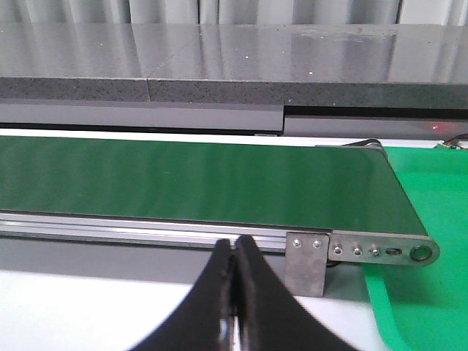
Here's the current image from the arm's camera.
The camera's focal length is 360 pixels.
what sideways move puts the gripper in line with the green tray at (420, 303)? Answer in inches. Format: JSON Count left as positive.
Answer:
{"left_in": -6.1}
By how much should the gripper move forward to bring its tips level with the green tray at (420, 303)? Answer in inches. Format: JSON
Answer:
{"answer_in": 5.8}
